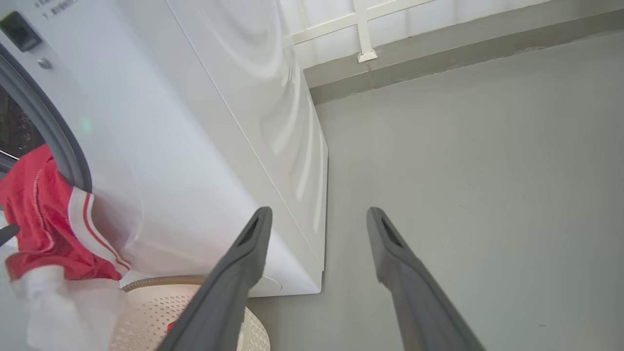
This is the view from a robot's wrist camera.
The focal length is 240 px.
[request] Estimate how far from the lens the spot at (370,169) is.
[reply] It's about 64.6 centimeters away.
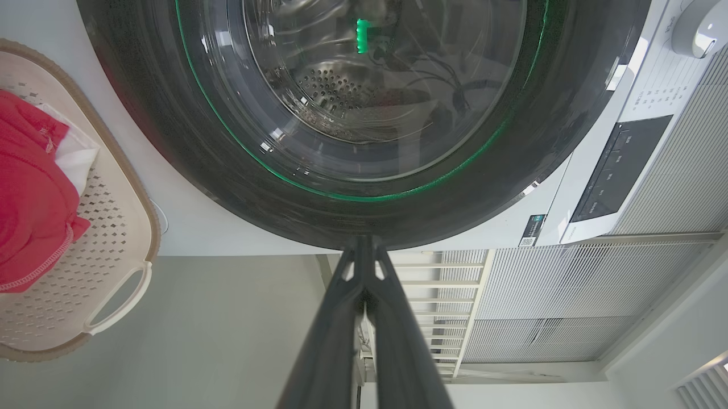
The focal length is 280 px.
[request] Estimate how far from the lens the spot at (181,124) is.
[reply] It's about 30.3 centimeters away.
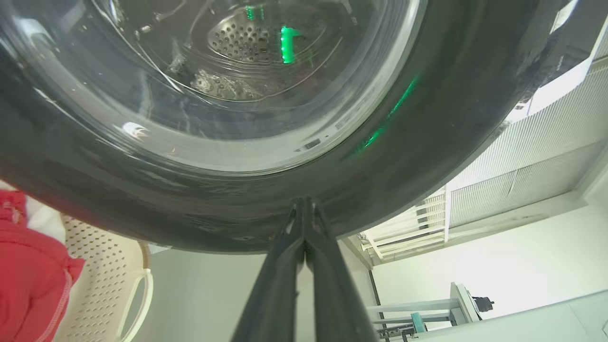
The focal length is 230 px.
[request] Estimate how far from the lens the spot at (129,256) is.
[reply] It's about 39.1 centimeters away.
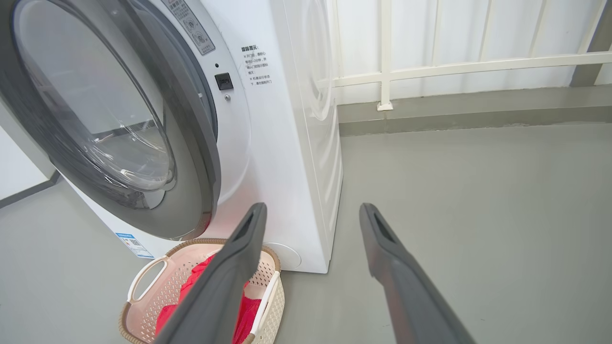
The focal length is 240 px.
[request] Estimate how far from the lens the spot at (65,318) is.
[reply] It's about 63.1 centimeters away.
